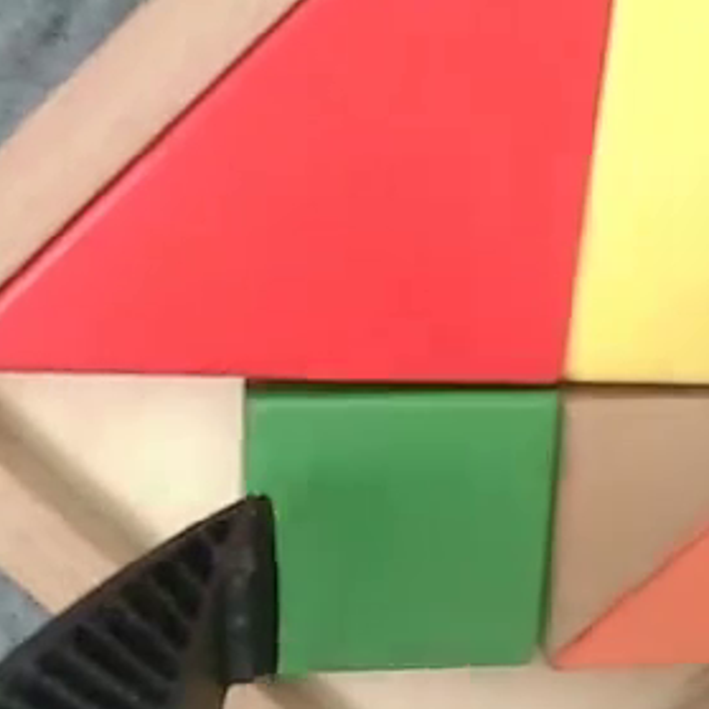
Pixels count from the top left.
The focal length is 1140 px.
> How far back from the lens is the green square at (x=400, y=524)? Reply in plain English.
Its depth is about 136 mm.
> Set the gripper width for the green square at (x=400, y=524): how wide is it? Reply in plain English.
Close to 33 mm.
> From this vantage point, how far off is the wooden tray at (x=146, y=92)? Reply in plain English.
Roughly 119 mm.
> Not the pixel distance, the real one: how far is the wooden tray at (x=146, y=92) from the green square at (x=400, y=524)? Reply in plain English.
The distance is about 57 mm.
